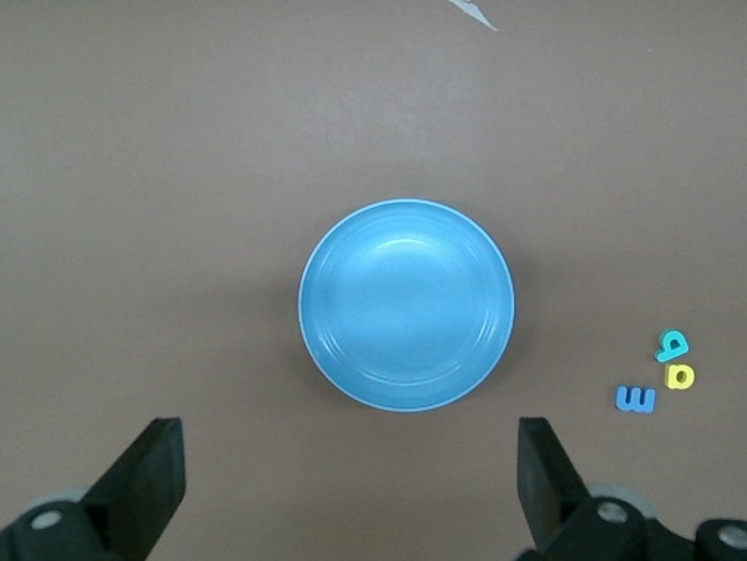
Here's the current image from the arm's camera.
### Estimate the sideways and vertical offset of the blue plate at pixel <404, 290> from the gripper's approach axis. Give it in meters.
right 0.025 m; down 0.041 m

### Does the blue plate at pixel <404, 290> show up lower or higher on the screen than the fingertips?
higher

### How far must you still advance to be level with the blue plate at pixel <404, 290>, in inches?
roughly 14.6 in

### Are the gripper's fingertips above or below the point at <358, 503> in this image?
above

